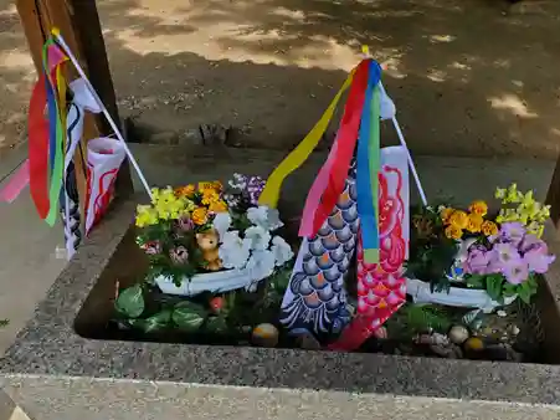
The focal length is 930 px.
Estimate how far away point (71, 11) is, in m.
2.05
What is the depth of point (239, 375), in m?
1.65
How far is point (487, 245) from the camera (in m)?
1.84
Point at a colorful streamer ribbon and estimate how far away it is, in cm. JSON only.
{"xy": [370, 168], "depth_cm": 167.8}
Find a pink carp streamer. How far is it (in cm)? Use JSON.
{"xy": [391, 255], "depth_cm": 181.6}
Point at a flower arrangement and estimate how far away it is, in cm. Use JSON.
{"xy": [211, 230], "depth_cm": 186.7}
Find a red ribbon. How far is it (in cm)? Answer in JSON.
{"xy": [344, 144], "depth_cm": 169.0}
